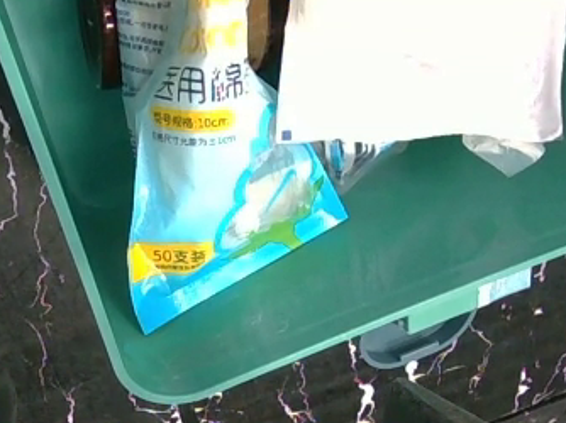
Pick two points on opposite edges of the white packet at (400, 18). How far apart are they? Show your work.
Physical size ≈ 8.2 cm
Opposite edges: (290, 18), (565, 18)
Apparent size = 565 − 290 = 275 px
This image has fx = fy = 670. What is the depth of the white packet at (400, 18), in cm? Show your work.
Depth = focal length × physical size ÷ apparent size = 670 × 8.2 ÷ 275 = 20.0 cm
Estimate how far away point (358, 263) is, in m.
0.238
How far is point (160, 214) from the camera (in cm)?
20.9
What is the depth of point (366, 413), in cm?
44.4
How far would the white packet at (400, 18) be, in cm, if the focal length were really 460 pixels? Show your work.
Depth = focal length × physical size ÷ apparent size = 460 × 8.2 ÷ 275 = 13.7 cm
